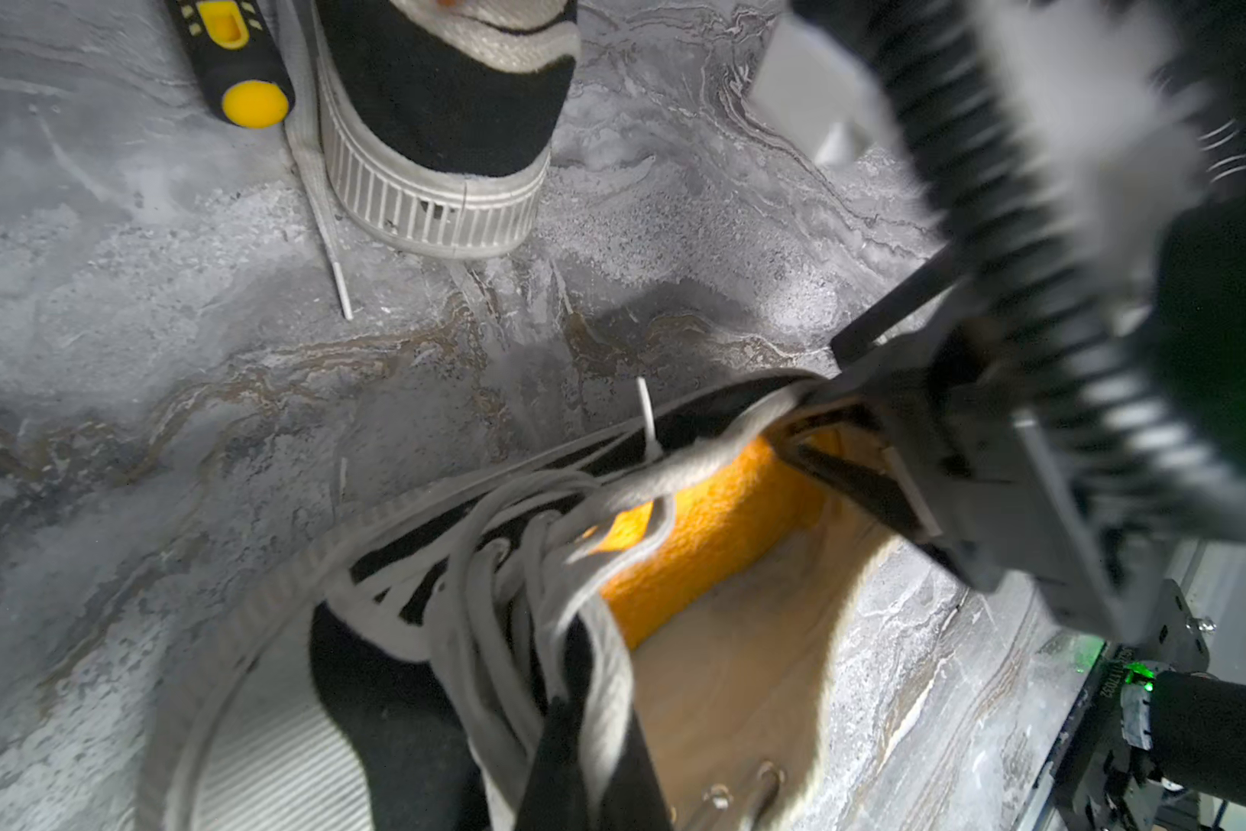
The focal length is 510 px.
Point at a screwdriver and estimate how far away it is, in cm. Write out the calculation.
Location: (233, 63)
Opposite edges: (194, 73), (275, 40)
Apparent span = sqrt((275 - 194)^2 + (73 - 40)^2) = 87 px
Physical span ≈ 2.5 cm
Depth = focal length * physical span / apparent span = 510 * 2.5 / 87 = 14.7 cm
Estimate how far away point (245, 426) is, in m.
0.162
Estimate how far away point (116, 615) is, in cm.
14.4
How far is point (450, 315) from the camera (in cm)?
19.3
